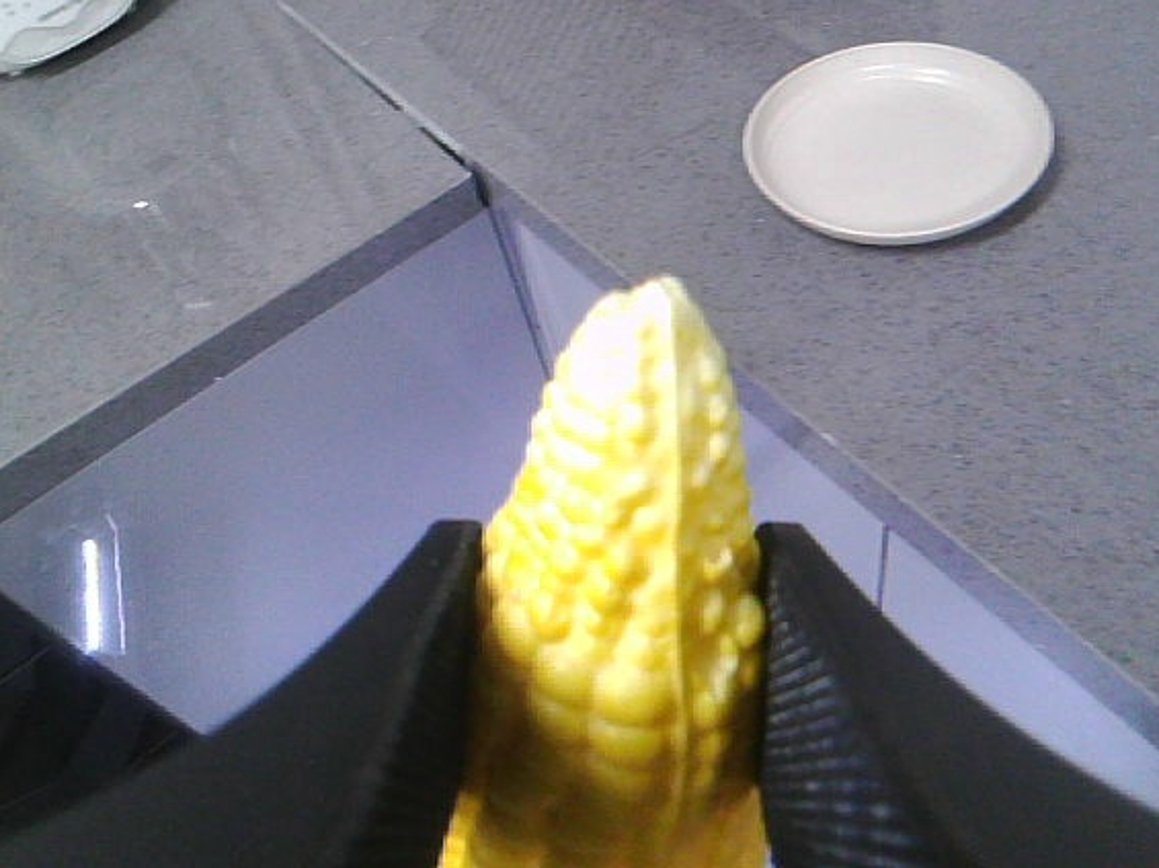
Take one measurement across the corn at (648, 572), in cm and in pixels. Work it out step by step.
Physical size: about 2.9 cm
Endpoints: (483, 572), (755, 572)
Size in pixels = 755 - 483 = 272 px
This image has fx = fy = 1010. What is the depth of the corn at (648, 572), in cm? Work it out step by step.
Distance = focal length * physical size / size in pixels = 1010 * 2.9 / 272 = 10.8 cm
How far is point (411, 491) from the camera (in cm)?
97.4
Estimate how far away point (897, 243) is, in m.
0.634
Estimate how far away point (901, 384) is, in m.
0.583
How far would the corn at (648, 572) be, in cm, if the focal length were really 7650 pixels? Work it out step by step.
Distance = focal length * physical size / size in pixels = 7650 * 2.9 / 272 = 81.6 cm
